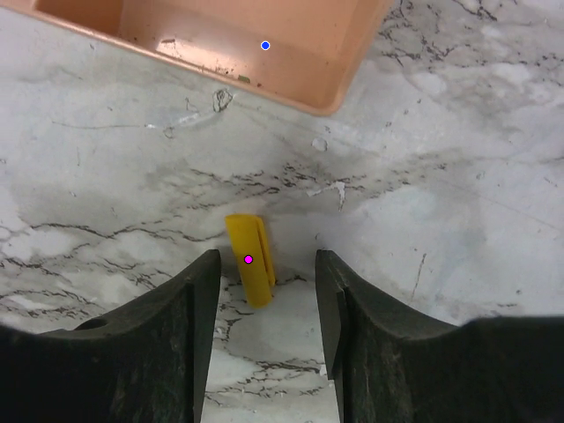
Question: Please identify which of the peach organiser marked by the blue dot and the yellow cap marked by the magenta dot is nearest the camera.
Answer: The peach organiser

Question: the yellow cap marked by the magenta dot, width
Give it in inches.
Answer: Approximately 0.6 in

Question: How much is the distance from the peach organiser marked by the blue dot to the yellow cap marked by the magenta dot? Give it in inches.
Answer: Approximately 3.3 in

